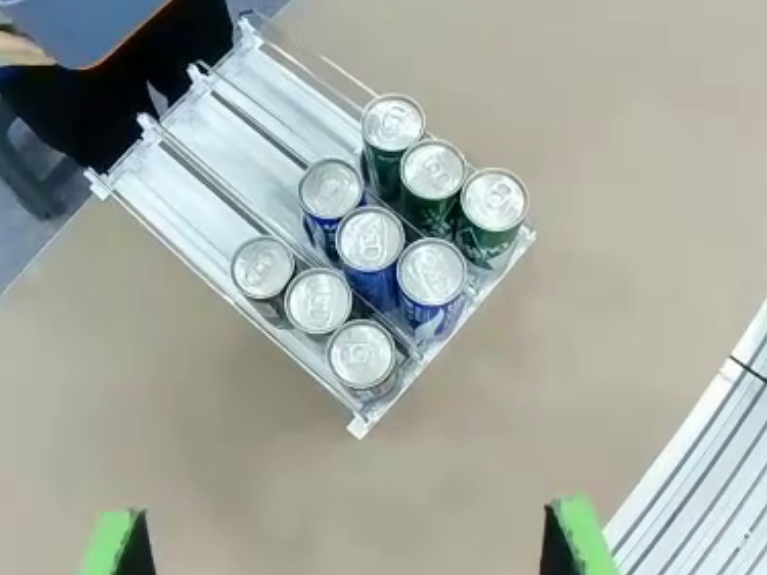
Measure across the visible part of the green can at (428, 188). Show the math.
Real size ≈ 4.4 cm
Endpoints: (402, 187), (459, 190)
Size in pixels = √((459 − 402)² + (190 − 187)²) = 57 px
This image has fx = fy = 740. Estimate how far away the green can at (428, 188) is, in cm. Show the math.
Depth = focal length × real size ÷ size in pixels = 740 × 4.4 ÷ 57 = 57.1 cm
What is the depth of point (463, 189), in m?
0.55
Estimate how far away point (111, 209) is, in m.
0.73
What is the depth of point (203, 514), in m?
0.64
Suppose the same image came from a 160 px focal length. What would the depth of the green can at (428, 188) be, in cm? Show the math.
Depth = focal length × real size ÷ size in pixels = 160 × 4.4 ÷ 57 = 12.4 cm
